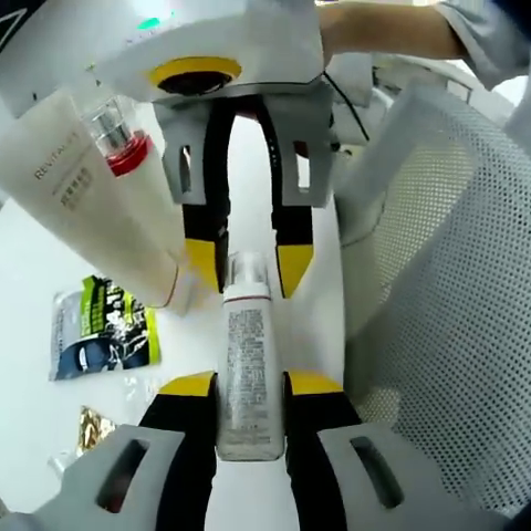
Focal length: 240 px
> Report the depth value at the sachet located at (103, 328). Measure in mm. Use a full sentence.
In this image, the depth of the sachet located at (103, 328) is roughly 202 mm.
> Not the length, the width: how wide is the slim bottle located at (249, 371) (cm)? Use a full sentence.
The width of the slim bottle located at (249, 371) is 2.6 cm.
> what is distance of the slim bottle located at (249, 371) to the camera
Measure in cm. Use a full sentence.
The range from the camera to the slim bottle located at (249, 371) is 9.8 cm.
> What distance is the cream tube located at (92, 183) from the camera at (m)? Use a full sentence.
The range from the camera to the cream tube located at (92, 183) is 0.090 m.
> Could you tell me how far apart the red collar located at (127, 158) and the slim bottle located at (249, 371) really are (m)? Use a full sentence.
The estimated distance from the slim bottle located at (249, 371) to the red collar located at (127, 158) is 0.132 m.
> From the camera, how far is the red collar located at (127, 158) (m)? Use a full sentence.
Looking through the camera, the red collar located at (127, 158) is about 0.114 m away.
